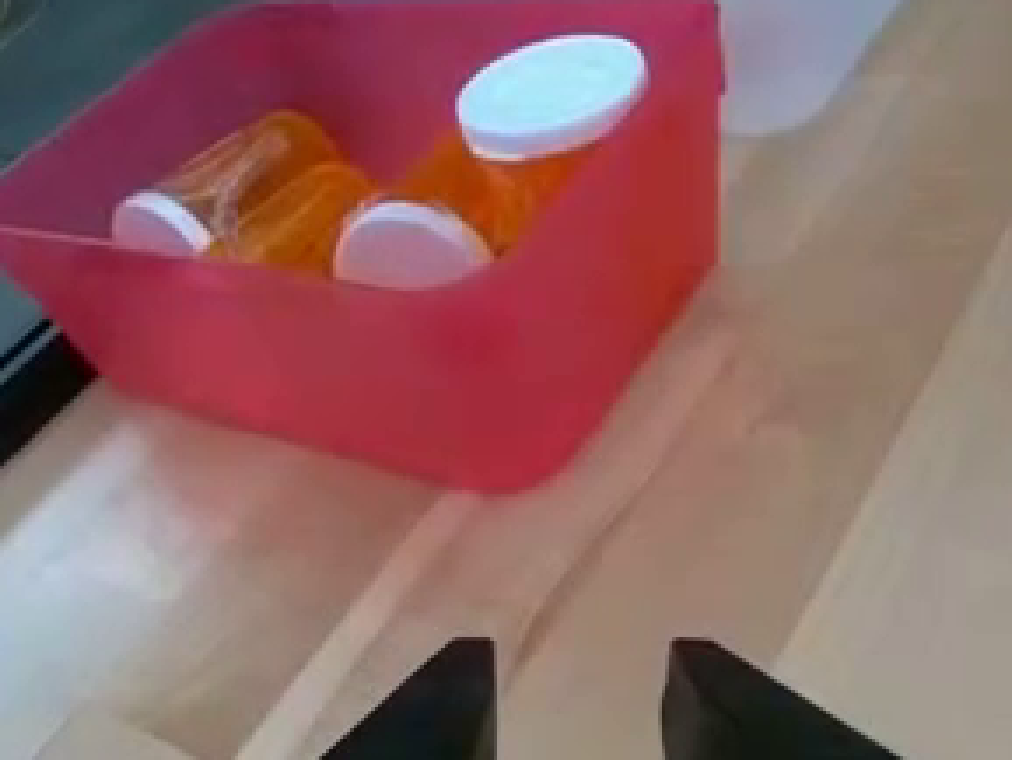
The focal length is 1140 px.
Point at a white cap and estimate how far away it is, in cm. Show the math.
Pixel: (551, 96)
Opposite edges: (464, 126), (647, 65)
Size in pixels = √((647 - 464)² + (126 - 65)²) = 193 px
Actual size ≈ 4.2 cm
Depth = focal length × actual size / size in pixels = 1140 × 4.2 / 193 = 24.8 cm
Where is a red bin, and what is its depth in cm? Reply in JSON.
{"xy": [449, 383], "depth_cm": 23.6}
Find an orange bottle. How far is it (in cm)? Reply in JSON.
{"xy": [176, 218], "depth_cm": 32.2}
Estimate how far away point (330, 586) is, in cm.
25.7
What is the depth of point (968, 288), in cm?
26.5
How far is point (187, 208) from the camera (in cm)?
32.4
